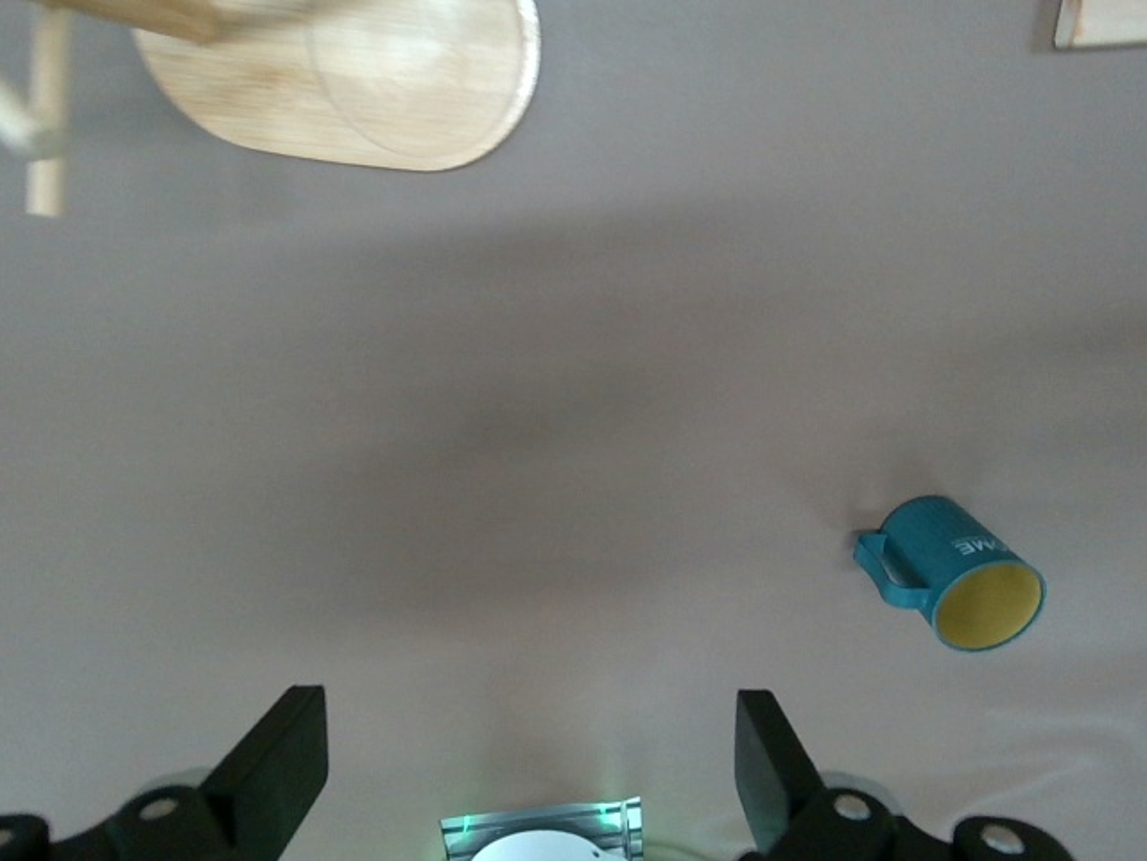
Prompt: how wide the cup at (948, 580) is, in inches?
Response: Just about 3.1 inches.

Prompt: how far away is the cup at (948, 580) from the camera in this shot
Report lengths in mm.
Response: Depth: 473 millimetres.

